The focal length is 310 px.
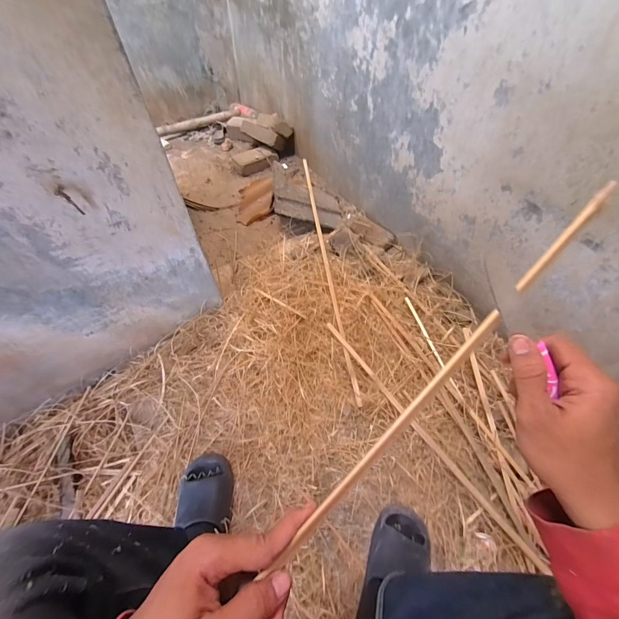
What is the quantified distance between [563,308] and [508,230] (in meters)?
0.235

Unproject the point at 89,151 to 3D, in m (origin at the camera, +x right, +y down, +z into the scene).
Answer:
(-0.371, -0.266, 0.528)

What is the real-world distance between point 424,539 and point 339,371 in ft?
1.383

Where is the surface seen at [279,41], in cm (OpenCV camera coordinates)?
(-12.6, -111.1, 130.2)

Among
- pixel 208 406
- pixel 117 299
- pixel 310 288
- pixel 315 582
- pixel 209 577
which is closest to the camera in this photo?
pixel 209 577

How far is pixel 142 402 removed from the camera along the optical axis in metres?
0.876

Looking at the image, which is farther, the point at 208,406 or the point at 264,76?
the point at 264,76

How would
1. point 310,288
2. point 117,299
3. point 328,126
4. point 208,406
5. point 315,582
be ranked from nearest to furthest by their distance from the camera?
point 315,582 → point 117,299 → point 208,406 → point 310,288 → point 328,126

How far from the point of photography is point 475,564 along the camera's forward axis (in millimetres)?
653

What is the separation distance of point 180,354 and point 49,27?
0.717 meters

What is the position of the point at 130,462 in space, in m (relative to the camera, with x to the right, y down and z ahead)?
(-0.451, 0.384, 0.791)

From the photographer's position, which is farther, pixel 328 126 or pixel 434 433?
pixel 328 126

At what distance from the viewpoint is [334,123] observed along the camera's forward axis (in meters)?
1.236

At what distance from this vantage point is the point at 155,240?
2.331 feet

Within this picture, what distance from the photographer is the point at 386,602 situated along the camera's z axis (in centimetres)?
52.4

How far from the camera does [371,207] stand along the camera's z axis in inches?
49.03

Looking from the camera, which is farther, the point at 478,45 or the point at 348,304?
the point at 348,304

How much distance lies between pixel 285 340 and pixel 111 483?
21.71 inches

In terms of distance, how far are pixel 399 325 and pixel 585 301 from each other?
0.442m

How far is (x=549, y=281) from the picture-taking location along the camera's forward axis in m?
0.769

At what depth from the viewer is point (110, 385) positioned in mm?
878

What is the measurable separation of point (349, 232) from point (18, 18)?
2.980ft

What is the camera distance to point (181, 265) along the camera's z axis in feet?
2.608
